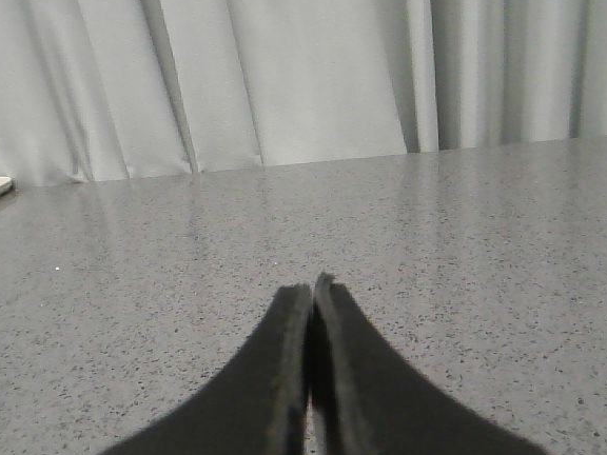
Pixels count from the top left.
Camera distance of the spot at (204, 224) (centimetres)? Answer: It's 50.5 centimetres away.
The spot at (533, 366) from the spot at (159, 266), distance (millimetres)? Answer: They're about 283 millimetres apart.
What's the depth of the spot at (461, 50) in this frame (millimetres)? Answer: Close to 647 millimetres.
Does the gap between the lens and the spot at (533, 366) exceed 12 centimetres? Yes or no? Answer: yes
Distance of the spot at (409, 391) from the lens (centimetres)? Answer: 7.4 centimetres, roughly.
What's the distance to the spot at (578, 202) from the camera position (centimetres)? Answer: Around 45.8 centimetres.
